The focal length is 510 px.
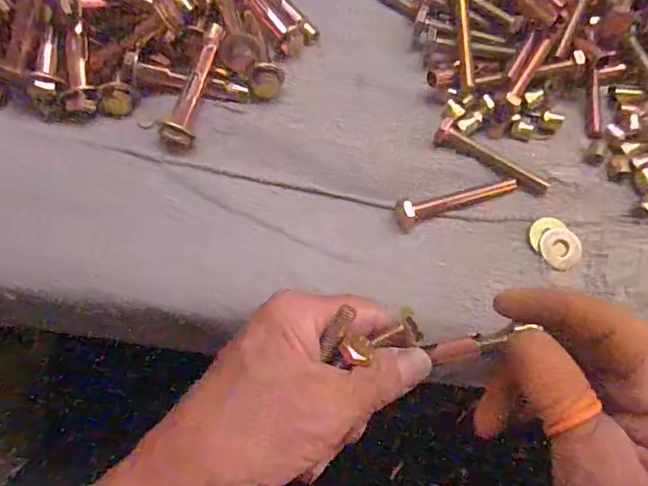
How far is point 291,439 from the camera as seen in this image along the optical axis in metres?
0.184

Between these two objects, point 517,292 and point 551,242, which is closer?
point 517,292

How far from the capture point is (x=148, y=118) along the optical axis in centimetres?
26.7

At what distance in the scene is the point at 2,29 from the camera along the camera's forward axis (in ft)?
0.832

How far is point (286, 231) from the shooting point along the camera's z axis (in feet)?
0.808

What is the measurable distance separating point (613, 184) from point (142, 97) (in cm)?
25.0

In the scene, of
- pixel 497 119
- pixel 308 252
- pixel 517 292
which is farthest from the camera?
pixel 497 119

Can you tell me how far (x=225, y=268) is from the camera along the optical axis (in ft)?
0.800

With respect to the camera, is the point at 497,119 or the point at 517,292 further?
the point at 497,119

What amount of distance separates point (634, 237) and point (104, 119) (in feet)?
0.910

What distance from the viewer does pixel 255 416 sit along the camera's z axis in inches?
7.14

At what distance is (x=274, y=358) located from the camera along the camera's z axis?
191 millimetres

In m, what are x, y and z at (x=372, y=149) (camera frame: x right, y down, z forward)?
(0.026, -0.049, 0.268)

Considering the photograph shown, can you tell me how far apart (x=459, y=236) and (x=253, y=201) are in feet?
0.339

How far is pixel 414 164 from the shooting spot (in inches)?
10.46

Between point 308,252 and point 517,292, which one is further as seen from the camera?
point 308,252

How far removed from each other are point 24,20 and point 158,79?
65mm

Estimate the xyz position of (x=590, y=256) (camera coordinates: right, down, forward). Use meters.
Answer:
(0.133, 0.006, 0.252)

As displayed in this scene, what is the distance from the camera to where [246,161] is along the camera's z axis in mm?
260

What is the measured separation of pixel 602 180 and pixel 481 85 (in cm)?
8.1

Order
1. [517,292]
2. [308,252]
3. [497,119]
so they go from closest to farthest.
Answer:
[517,292] < [308,252] < [497,119]

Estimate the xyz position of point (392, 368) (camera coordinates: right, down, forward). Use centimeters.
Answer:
(2.8, 5.1, 20.9)

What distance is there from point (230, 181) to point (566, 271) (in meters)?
0.171
